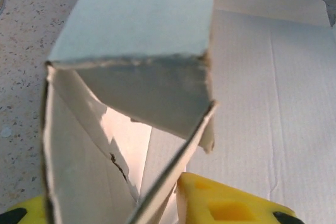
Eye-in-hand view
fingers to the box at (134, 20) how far Around 69mm
